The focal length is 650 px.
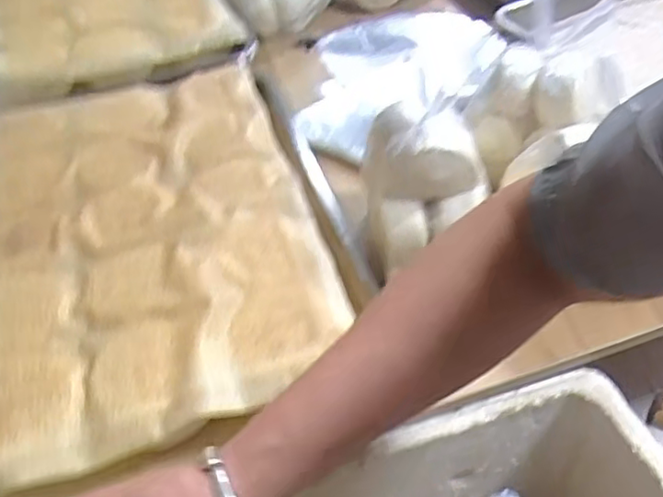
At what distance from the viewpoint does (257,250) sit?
24.16 inches

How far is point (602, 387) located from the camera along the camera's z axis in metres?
0.546

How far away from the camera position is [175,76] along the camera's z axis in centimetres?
89.6

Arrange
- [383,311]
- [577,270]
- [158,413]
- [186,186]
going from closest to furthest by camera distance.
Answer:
[577,270] < [383,311] < [158,413] < [186,186]

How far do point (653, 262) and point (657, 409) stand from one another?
0.367 m

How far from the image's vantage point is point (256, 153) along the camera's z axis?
2.437 feet

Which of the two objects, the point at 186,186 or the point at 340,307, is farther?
the point at 186,186

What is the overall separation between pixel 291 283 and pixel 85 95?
1.512ft

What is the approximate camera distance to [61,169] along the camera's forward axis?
29.86 inches

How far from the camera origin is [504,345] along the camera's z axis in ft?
1.190

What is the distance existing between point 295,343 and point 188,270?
5.20 inches

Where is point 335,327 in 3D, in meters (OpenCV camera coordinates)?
(0.004, 0.066, 0.536)

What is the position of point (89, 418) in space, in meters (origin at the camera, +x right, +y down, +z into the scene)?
(-0.181, 0.130, 0.509)

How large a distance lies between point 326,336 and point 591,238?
0.895ft

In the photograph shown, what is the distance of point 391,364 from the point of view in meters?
0.329

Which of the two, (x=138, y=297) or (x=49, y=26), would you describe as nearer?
(x=138, y=297)

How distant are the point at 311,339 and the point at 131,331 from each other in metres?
0.158

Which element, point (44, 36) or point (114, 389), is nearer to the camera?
point (114, 389)

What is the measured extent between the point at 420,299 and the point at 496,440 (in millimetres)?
282

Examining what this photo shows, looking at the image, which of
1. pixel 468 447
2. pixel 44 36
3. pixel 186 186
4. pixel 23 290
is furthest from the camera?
pixel 44 36

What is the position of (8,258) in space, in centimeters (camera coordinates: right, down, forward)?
(-30.7, 1.2, 66.3)

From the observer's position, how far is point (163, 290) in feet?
1.934

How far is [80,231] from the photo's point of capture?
67.2 cm
